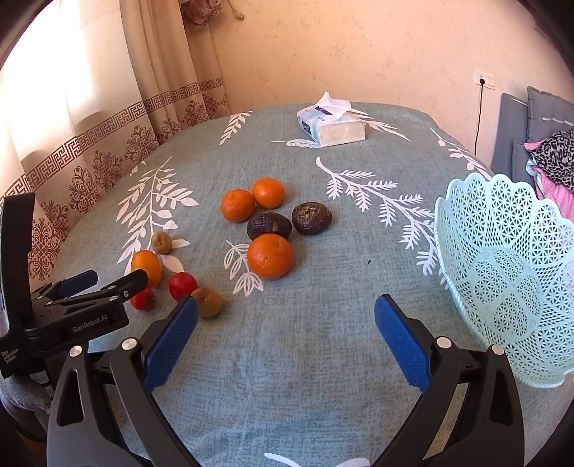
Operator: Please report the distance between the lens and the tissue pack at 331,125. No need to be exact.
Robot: 33 centimeters
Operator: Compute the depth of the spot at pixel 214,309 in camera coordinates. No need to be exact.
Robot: 16 centimeters
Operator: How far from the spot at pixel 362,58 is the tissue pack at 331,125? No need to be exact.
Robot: 88 centimeters
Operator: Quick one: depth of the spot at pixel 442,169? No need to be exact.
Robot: 26 centimeters
